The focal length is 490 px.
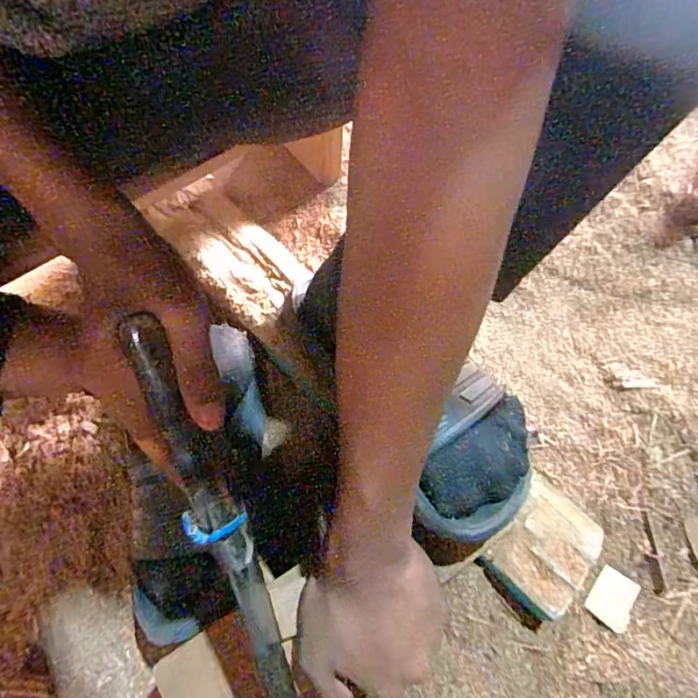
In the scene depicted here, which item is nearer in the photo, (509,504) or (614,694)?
(509,504)

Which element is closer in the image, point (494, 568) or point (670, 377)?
point (494, 568)

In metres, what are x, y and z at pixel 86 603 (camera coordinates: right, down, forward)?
(-0.217, 0.210, 0.408)

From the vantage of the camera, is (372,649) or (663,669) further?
(663,669)

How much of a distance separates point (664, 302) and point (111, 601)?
0.608 meters

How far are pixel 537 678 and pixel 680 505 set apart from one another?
0.638ft

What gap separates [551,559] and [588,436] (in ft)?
0.437

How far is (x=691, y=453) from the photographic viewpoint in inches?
17.44

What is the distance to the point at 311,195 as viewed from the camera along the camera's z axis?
567mm

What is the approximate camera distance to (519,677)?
1.230 ft

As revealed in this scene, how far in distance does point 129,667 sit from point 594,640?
0.370m

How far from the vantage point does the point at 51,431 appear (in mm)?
455

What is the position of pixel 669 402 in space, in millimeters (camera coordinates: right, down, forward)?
(302, 50, 466)

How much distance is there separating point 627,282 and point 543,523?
0.986ft

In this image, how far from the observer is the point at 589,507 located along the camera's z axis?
1.412 feet

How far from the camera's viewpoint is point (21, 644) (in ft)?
1.307

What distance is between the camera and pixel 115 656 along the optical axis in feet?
1.292

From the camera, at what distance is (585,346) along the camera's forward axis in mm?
519

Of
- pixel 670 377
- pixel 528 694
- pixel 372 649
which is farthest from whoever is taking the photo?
pixel 670 377

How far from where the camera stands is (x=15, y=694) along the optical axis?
0.384 meters

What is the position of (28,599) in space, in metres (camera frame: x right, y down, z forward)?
(-0.266, 0.208, 0.411)

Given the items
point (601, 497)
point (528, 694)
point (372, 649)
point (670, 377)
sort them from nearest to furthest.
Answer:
point (372, 649) → point (528, 694) → point (601, 497) → point (670, 377)

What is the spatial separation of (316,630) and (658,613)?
296 mm
